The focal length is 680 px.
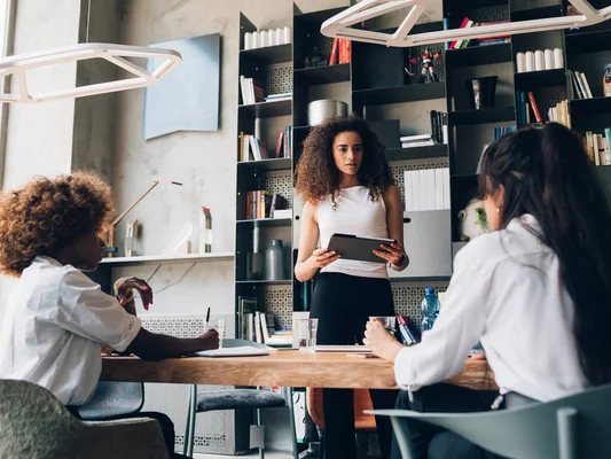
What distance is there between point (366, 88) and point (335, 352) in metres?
3.05

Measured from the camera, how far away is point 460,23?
449cm

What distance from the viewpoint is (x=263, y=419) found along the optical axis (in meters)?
4.65

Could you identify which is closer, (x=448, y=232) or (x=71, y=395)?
(x=71, y=395)

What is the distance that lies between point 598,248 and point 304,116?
3.79 metres

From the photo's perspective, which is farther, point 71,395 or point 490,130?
point 490,130

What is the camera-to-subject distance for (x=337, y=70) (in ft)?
15.3

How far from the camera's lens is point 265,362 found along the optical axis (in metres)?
1.54

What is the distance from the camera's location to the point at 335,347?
192 cm

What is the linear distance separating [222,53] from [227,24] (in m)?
0.24

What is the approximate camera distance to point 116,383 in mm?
2773

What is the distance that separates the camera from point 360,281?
97.3 inches

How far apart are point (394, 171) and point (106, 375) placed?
3.20m

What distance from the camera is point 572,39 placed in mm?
4164

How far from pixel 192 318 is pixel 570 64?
296cm

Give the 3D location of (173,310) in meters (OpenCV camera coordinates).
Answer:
(-0.98, 0.60, 5.05)

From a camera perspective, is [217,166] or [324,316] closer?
[324,316]

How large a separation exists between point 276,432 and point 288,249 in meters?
1.25

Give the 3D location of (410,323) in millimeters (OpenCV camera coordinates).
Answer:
(682, 604, 4369)

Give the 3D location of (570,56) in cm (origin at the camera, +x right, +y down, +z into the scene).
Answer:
(170, -111, 434)

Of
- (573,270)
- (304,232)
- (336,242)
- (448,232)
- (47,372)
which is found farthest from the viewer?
(448,232)

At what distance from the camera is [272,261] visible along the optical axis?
4641 mm

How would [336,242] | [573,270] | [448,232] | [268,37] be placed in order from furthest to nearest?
[268,37] → [448,232] → [336,242] → [573,270]
